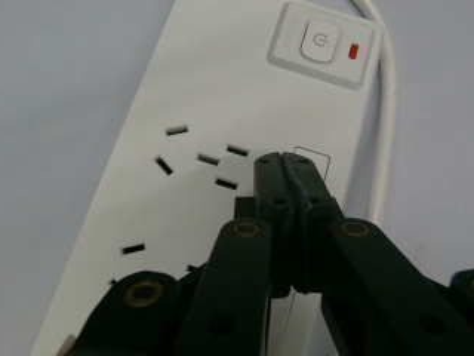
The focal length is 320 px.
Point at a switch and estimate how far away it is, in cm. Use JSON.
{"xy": [320, 39], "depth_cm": 12.3}
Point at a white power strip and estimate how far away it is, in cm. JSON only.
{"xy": [259, 76], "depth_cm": 12.2}
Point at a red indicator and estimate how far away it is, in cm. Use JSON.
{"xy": [354, 49], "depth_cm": 12.4}
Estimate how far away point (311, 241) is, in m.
0.08
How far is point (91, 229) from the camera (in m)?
0.11
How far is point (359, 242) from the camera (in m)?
0.07
